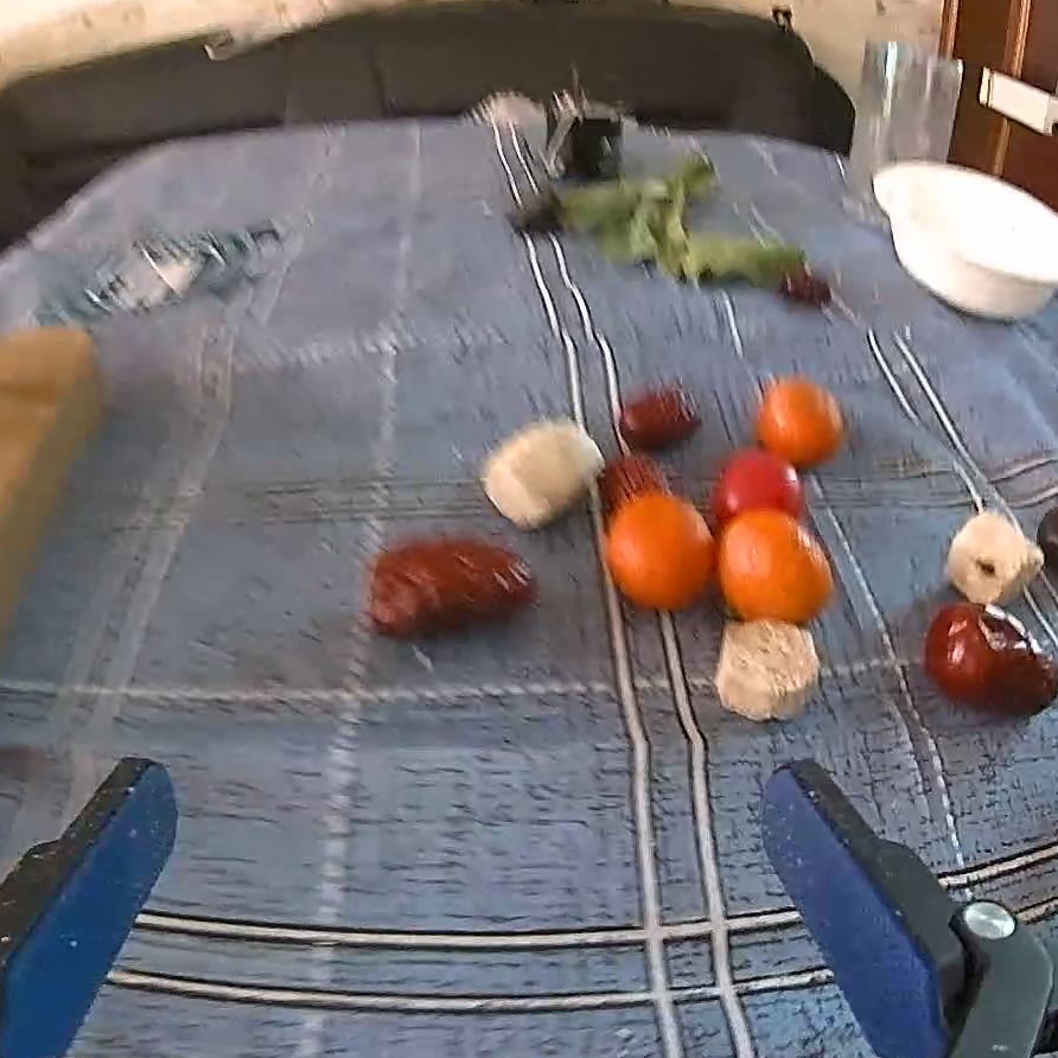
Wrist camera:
Input: Trimming the picture from its right side, which would disappear sooner: the large wrinkled date located at (x=451, y=585) or the red tomato located at (x=759, y=484)?
Output: the red tomato
Input: Does dragging the red tomato located at (x=759, y=484) rightward take it away from the middle of the image?
Output: yes
